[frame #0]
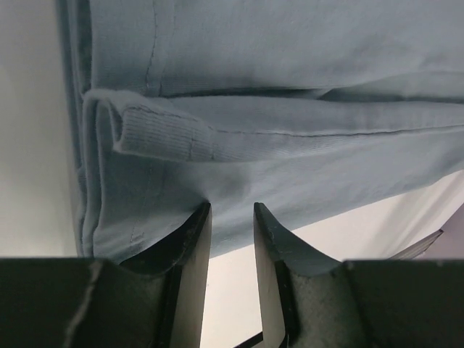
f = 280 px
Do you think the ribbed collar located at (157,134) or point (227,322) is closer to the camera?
The ribbed collar located at (157,134) is closest.
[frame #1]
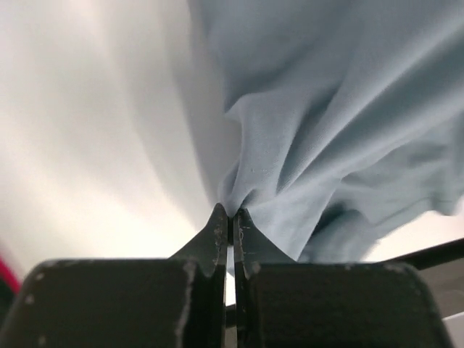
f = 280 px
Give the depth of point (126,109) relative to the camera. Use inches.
Somewhere near 8.7 inches.
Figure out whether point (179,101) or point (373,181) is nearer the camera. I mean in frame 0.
Point (179,101) is nearer.
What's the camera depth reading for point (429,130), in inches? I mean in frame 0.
Looks like 9.4 inches.
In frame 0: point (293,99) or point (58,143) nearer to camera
Point (58,143) is nearer the lens.
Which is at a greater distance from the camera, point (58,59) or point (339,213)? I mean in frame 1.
Point (339,213), it's more distant.
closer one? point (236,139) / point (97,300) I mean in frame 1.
The nearer one is point (97,300).
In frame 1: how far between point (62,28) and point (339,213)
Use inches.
~11.4 inches
